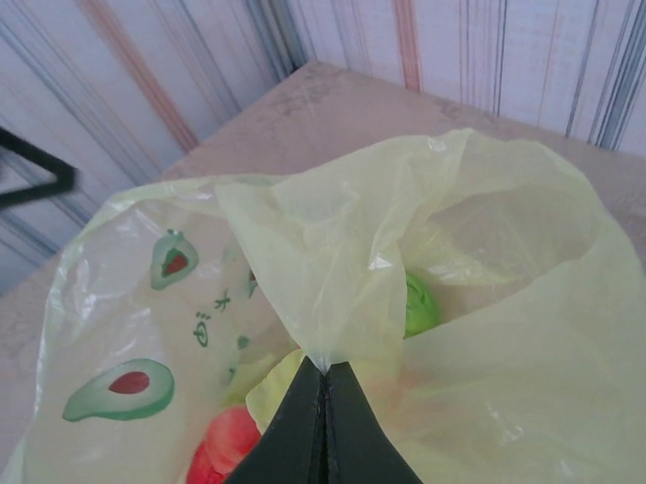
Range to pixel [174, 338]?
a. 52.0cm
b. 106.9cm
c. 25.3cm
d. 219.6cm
c
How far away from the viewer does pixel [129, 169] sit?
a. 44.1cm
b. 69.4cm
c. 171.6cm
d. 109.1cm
b
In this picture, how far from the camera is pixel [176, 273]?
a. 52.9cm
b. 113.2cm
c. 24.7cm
c
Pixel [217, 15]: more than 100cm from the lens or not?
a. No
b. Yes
a
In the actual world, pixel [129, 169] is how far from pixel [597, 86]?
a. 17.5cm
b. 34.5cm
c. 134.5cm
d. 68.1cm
d
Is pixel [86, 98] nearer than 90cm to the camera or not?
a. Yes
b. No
a
